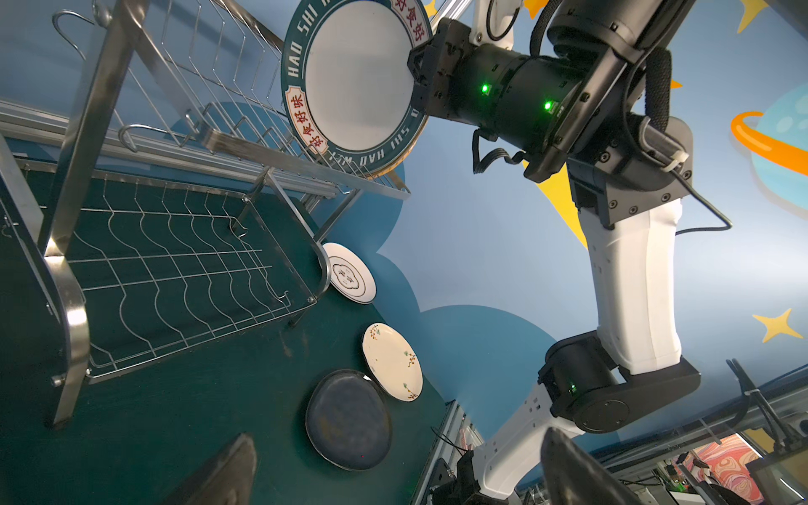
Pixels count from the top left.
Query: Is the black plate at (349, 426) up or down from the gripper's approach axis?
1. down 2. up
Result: 1
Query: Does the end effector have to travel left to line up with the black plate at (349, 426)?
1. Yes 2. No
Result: 1
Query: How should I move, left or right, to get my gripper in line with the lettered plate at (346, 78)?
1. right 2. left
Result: 2
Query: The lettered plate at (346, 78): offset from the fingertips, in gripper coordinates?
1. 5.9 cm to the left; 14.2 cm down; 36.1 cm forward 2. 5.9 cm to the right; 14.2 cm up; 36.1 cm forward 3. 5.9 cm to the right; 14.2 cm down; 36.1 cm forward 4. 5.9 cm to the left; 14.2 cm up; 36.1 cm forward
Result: 4
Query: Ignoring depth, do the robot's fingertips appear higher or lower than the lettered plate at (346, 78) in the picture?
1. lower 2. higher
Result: 1
